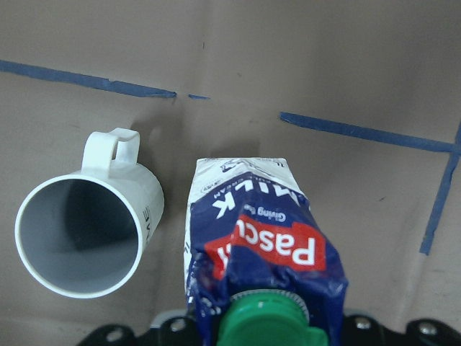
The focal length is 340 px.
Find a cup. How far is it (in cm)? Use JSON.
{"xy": [87, 223], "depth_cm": 29.8}
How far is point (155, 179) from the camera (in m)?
0.302
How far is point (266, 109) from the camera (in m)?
0.298
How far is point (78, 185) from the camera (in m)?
0.281
